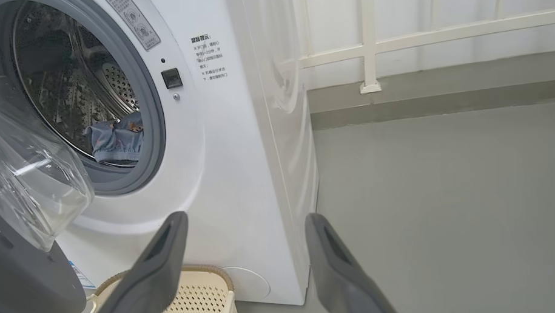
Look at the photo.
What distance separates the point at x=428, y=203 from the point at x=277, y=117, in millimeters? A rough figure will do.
452 mm

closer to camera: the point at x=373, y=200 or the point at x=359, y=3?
the point at x=373, y=200

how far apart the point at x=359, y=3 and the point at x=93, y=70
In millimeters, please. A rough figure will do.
805 mm

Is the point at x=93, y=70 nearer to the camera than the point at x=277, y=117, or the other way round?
the point at x=277, y=117

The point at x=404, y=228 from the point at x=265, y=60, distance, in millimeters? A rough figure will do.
457 mm

